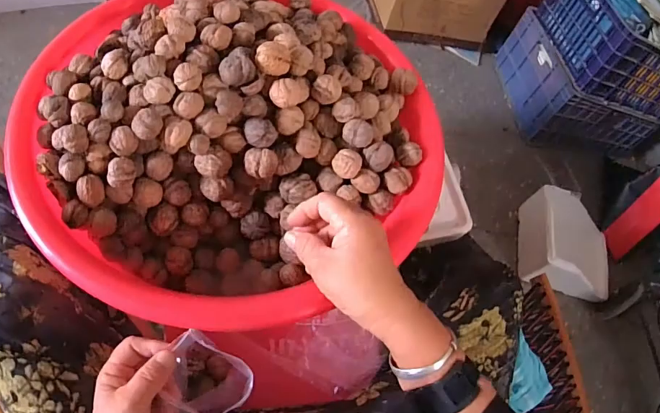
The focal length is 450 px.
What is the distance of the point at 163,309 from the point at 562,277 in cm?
96.2

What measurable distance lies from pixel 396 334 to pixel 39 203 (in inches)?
14.60

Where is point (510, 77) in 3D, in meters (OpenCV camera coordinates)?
(0.597, -0.418, 1.321)

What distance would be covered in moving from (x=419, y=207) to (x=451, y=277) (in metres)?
0.18

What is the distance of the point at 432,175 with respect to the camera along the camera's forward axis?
516mm

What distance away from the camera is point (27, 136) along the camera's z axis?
420 millimetres

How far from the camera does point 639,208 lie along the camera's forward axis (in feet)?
3.56

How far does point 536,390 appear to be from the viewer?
62.1cm

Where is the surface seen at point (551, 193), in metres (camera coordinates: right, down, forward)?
(0.573, -0.042, 1.041)

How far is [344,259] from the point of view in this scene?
14.39 inches

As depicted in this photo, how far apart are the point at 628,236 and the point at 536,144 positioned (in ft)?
1.28

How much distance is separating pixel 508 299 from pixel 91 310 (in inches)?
21.68

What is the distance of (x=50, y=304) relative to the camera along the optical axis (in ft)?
1.31

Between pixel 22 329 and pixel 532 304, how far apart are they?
29.39 inches

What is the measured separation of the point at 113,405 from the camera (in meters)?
0.32

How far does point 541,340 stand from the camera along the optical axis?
0.67 metres

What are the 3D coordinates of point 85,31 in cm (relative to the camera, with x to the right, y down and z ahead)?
(-31.9, -24.8, 50.5)

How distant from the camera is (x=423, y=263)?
782mm
